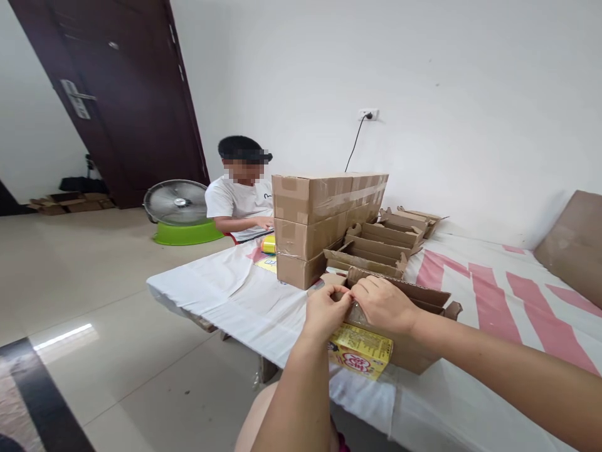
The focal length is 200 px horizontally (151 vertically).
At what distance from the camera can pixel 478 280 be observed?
626 millimetres

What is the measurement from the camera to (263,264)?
75.1 cm

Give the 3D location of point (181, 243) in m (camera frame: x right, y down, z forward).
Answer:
(-1.058, 0.211, 2.022)

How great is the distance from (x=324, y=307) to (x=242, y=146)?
104.3cm

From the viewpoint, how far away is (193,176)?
236.3 cm

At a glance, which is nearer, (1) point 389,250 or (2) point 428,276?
(1) point 389,250

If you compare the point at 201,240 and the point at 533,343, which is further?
the point at 201,240

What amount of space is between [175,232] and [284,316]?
1.876 meters

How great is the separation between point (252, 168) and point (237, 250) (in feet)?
1.834

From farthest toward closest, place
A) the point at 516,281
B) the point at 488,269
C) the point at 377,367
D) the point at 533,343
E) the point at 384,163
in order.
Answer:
the point at 384,163
the point at 488,269
the point at 516,281
the point at 533,343
the point at 377,367

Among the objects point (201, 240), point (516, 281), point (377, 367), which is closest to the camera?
point (377, 367)

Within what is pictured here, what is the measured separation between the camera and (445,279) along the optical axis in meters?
0.635

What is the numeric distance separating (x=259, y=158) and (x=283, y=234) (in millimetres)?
716

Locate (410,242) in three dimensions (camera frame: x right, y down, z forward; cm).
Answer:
(39.8, 8.0, 65.4)

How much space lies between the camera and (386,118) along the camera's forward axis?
1129 millimetres

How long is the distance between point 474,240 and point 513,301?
0.667 meters

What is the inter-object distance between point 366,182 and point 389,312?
1.815 ft

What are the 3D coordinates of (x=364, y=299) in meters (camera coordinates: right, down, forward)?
(0.100, 0.153, 0.293)

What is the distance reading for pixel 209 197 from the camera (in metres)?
1.086

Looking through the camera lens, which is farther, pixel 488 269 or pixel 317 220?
pixel 488 269

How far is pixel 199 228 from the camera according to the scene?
6.257 ft

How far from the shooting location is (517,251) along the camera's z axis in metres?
0.896

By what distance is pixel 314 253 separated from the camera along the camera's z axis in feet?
1.830
